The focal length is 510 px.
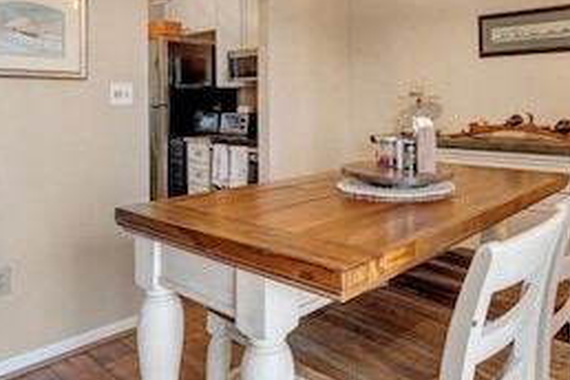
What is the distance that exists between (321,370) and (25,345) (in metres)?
1.79

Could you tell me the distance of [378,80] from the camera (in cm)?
359

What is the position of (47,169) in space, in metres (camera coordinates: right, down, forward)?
(-1.05, -0.13, 2.49)

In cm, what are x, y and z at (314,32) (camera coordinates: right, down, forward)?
(24, -115, 353)

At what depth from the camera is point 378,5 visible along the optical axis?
3498 mm

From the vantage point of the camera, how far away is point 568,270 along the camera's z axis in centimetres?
131

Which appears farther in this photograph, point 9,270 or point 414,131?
point 9,270

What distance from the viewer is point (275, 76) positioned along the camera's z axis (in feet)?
11.0

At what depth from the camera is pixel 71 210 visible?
2.60 m

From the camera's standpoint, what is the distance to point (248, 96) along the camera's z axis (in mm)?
4383

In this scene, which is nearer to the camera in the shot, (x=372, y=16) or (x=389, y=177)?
(x=389, y=177)

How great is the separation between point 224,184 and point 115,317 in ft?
5.67

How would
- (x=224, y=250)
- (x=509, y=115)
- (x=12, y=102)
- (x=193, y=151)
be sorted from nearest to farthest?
(x=224, y=250) → (x=12, y=102) → (x=509, y=115) → (x=193, y=151)

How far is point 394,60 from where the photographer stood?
346 cm

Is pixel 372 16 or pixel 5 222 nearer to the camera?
pixel 5 222

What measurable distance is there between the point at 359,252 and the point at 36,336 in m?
2.09

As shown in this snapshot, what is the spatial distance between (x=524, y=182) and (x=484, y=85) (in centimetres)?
156

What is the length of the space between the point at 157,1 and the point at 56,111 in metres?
2.97

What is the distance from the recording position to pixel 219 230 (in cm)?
111

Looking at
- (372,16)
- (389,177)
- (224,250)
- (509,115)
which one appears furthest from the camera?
(372,16)

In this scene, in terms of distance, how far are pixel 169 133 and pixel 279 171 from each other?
6.10 ft

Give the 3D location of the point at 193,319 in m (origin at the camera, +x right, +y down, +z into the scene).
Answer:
(-0.45, 0.65, 2.96)

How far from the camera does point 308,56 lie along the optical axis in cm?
352
